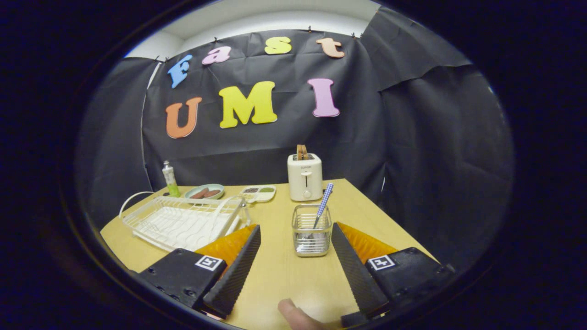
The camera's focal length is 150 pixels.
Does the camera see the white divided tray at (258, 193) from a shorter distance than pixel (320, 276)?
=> No.
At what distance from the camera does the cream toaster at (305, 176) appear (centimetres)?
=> I'd estimate 49.8 cm.
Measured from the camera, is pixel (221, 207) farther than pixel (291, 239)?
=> No.
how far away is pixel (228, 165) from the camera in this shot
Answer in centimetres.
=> 78.4 cm or so.
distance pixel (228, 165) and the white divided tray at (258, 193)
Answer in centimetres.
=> They're about 32.4 cm apart.
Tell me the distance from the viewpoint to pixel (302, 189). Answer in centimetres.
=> Pixel (302, 189) sits about 50.9 cm away.
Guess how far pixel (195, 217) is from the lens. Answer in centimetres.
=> 38.2 cm, roughly.
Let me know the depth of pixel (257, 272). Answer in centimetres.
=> Close to 20.9 cm.
